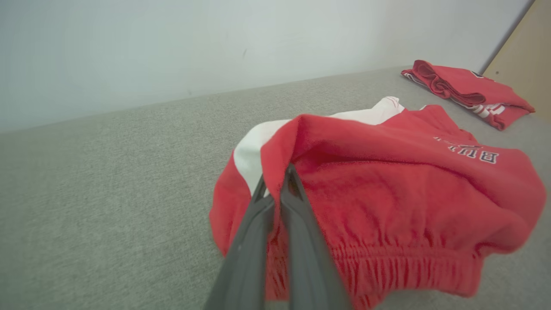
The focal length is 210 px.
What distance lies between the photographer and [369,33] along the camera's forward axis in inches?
21.28

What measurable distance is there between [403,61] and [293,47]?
17.22 inches

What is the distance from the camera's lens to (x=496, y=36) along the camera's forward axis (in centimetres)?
86.8

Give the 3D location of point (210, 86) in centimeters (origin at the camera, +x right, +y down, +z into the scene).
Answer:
(-13.8, -16.2, 43.7)

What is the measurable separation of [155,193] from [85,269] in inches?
2.45

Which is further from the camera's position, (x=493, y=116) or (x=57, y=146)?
(x=493, y=116)

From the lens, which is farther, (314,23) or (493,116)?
(314,23)

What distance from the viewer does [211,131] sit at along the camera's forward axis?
0.23m

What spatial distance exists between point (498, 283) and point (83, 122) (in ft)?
1.37

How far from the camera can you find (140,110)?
257 mm

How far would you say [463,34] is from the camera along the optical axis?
2.415ft

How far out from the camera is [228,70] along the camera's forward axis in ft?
1.43

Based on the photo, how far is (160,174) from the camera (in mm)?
177

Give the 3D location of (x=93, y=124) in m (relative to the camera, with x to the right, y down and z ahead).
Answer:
(-0.205, -0.045, 0.227)

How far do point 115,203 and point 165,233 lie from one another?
49 millimetres

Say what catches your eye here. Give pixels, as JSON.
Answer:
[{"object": "elastic waistband", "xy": [387, 262]}]

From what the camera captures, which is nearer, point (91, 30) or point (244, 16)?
point (91, 30)

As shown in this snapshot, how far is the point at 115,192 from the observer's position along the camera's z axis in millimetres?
160
